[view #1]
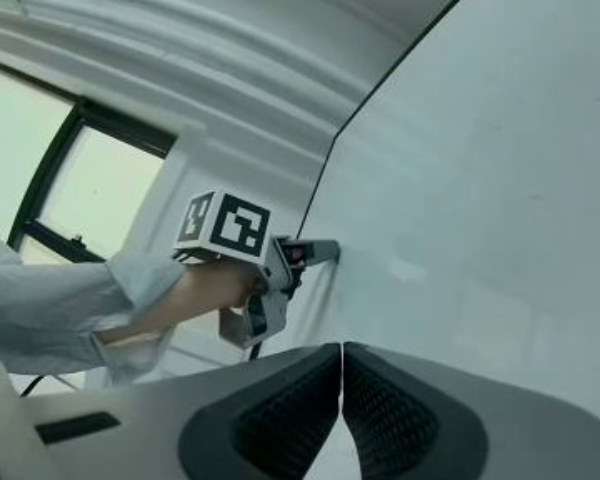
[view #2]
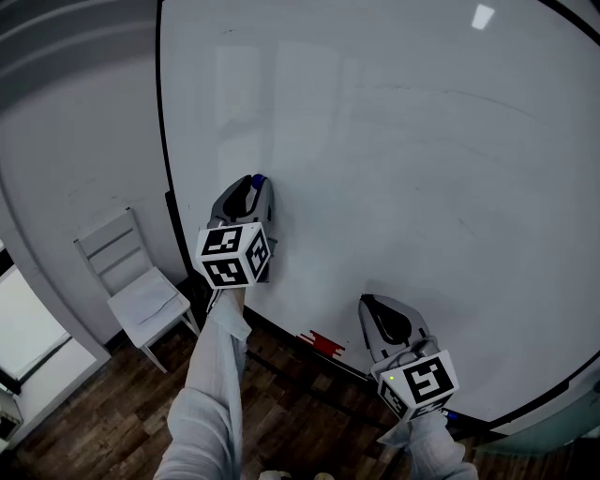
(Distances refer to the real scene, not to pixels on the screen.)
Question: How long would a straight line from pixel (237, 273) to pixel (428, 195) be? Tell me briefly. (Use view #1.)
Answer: Around 7.8 inches, point to point.

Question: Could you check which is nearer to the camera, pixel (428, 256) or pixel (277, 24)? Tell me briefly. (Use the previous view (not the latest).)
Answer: Pixel (428, 256) is in front.

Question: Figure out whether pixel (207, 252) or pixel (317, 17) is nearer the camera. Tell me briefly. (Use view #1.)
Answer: Pixel (207, 252) is nearer.

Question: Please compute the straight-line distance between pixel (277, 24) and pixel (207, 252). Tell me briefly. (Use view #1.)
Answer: Roughly 71.3 inches.

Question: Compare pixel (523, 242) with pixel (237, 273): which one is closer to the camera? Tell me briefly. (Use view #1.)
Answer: Pixel (523, 242) is closer to the camera.

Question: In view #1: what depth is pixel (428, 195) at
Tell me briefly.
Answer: It's roughly 7.8 inches from the lens.

